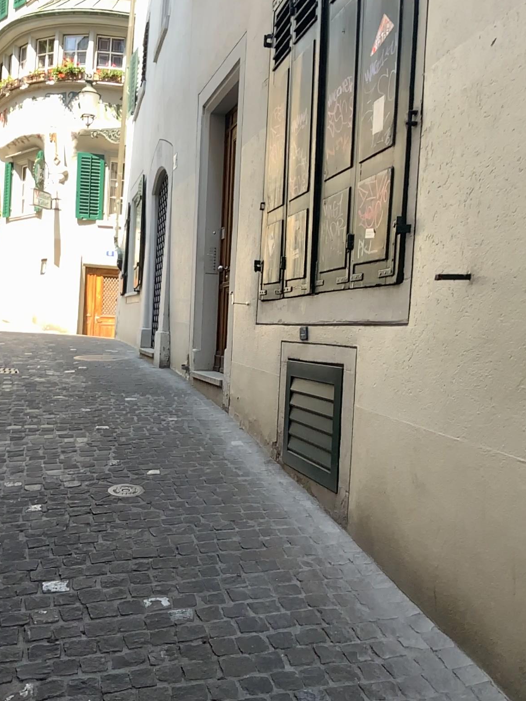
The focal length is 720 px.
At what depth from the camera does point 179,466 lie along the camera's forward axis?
428 cm

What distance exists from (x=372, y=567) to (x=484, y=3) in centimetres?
219

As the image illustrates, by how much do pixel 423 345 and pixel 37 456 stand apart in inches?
102

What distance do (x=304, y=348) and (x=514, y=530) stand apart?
80.5 inches

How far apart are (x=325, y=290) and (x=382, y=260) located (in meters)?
0.73

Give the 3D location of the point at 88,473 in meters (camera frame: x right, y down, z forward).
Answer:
(-0.99, 0.70, 4.09)

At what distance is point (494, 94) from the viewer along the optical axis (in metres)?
2.33

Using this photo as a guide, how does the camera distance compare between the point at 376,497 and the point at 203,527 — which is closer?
the point at 376,497

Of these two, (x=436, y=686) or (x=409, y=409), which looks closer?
(x=436, y=686)

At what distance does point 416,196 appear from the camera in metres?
2.87

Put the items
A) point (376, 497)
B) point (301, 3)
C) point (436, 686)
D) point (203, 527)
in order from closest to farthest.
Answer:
point (436, 686) < point (376, 497) < point (203, 527) < point (301, 3)

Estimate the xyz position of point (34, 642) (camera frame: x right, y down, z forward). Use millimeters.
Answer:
(-759, 969, 2395)

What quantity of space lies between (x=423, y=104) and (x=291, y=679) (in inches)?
85.1

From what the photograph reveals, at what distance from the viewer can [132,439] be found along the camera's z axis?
478 cm

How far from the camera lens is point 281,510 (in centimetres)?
367

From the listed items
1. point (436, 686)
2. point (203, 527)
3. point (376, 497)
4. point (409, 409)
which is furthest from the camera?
point (203, 527)

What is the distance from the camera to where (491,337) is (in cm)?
233

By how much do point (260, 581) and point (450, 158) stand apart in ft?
5.82

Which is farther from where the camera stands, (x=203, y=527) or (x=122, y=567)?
(x=203, y=527)

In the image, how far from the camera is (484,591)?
2346mm

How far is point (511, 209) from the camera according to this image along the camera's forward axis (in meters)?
2.23

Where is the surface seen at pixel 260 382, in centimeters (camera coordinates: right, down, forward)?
(-1, 21, 491)

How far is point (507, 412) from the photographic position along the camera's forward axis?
2.25m
